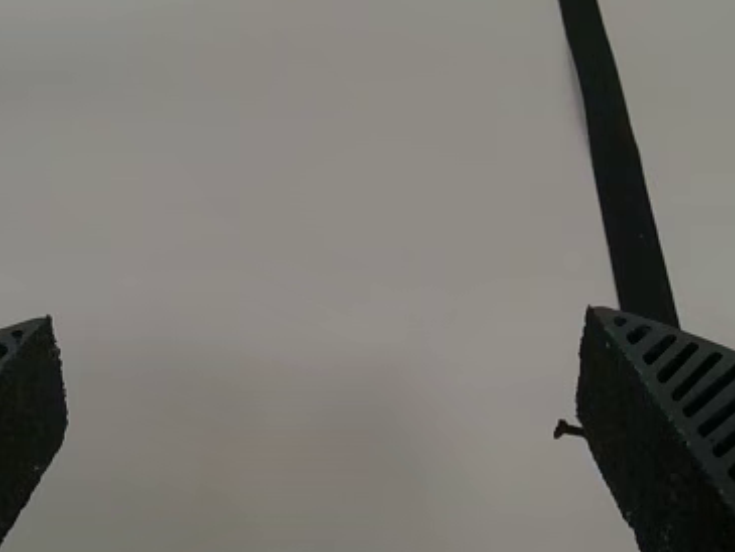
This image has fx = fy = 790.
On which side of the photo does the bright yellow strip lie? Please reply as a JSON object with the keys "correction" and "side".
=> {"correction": "The strip is black, not bright yellow.", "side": "right"}
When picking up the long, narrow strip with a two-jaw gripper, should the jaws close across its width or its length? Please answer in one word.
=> Width
Which is further off, pixel (615,113) or pixel (166,347)?
=> pixel (615,113)
In this image, which is closer: pixel (198,538) or the black strip @ (605,125)?
=> pixel (198,538)
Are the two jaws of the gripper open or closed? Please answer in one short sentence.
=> The jaws of the gripper are open.
